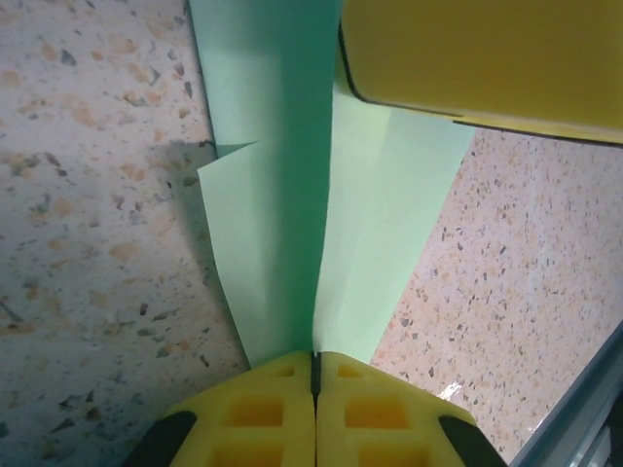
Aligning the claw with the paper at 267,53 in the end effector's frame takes 0.011 m to the left and 0.070 m up.
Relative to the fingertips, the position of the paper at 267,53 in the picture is higher.
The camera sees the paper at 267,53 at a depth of 0.081 m.
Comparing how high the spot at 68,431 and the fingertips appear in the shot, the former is lower.
